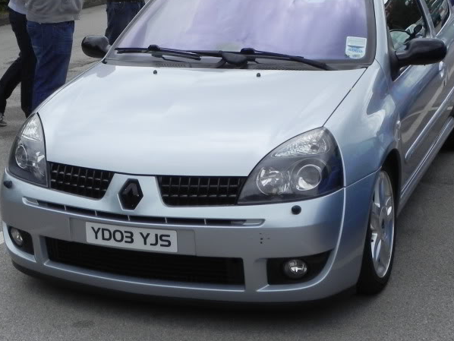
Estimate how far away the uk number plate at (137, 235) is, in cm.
342.9
